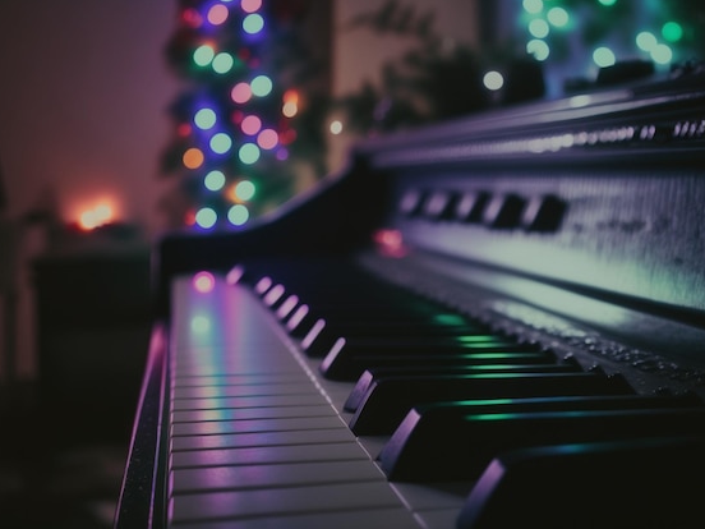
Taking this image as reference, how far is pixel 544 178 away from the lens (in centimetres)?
139

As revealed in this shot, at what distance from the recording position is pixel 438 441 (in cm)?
65

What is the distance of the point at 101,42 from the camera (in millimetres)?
4806

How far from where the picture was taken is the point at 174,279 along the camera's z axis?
6.69 ft

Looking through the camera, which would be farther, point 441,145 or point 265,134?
point 265,134

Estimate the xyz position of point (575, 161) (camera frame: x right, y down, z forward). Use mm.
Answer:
(338, -156, 1234)

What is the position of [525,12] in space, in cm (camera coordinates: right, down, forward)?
(63, -92, 297)

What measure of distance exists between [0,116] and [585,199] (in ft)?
14.1

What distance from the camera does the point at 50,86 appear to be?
15.7ft

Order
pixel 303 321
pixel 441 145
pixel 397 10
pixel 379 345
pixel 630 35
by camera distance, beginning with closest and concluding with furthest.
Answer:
pixel 379 345 → pixel 303 321 → pixel 441 145 → pixel 630 35 → pixel 397 10

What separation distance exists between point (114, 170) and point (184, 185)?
1.45 feet

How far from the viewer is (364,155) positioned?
2199 millimetres

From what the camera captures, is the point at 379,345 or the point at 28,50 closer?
the point at 379,345

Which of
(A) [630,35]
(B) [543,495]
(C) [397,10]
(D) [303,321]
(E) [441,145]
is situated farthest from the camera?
(C) [397,10]

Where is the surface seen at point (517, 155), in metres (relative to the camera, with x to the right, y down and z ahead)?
(0.27, -0.18, 1.32)

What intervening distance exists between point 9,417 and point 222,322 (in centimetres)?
307

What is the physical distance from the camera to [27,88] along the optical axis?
476 centimetres

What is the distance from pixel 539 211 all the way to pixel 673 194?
0.35 m

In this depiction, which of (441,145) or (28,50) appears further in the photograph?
(28,50)

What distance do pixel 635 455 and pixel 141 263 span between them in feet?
12.0

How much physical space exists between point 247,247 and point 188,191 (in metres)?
2.78

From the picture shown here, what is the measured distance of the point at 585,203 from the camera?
4.08 ft

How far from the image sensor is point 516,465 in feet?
1.73
